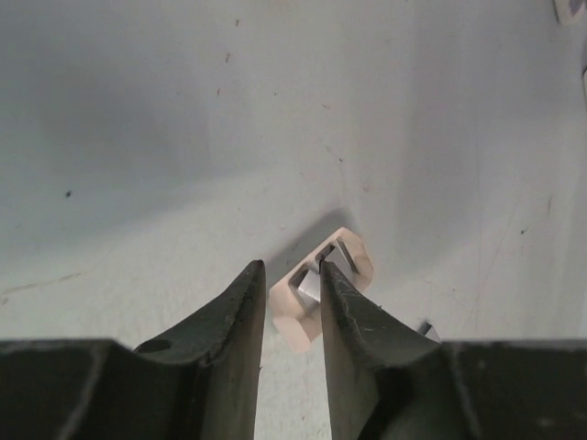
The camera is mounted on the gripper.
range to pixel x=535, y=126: 12.7 inches
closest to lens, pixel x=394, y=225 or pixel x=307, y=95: pixel x=307, y=95
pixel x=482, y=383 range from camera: 1.2 inches
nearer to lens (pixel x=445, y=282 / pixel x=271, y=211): pixel x=271, y=211
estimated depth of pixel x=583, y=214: 16.4 inches
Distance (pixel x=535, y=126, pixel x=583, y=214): 6.4 inches
